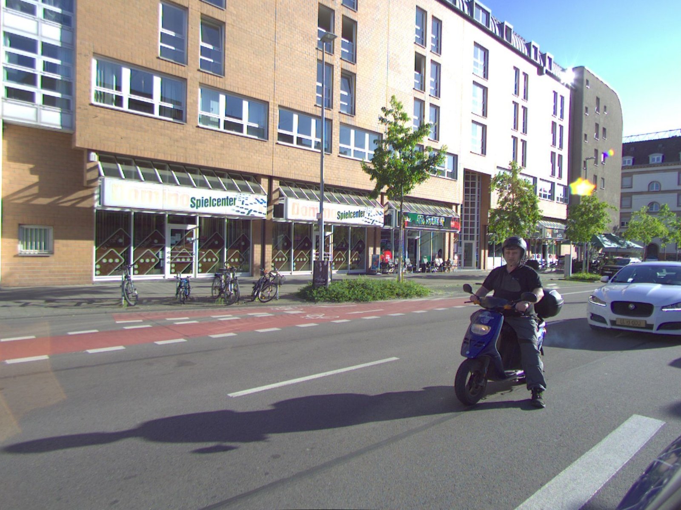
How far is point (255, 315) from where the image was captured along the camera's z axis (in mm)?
10195

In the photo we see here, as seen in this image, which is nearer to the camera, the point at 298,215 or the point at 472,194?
the point at 298,215

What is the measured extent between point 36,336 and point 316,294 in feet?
26.0

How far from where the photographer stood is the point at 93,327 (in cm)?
821

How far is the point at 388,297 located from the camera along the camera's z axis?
15055 mm

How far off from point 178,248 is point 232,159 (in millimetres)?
4330

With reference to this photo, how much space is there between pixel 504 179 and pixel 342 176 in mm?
8991

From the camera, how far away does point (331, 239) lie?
915 inches

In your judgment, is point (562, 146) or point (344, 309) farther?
point (562, 146)

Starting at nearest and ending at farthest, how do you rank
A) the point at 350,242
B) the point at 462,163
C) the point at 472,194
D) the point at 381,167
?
1. the point at 381,167
2. the point at 350,242
3. the point at 462,163
4. the point at 472,194

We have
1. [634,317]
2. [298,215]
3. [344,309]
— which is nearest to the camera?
[634,317]

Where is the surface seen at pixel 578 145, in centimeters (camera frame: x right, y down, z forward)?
(2394, -1066, 4317)

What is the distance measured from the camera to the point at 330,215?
21307 mm

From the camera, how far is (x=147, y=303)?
38.2ft

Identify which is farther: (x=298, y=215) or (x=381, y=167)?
(x=298, y=215)

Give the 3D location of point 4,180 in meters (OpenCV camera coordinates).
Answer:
(-11.06, -2.35, 13.54)

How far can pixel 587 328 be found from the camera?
29.3 ft

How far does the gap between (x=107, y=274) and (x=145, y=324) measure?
8980 mm

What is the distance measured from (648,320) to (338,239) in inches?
669

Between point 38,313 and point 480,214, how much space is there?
30176 millimetres

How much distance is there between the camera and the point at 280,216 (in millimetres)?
22392

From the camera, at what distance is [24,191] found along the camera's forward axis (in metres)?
13.9

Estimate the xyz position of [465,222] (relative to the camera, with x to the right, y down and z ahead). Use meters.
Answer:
(10.25, -2.60, 34.94)
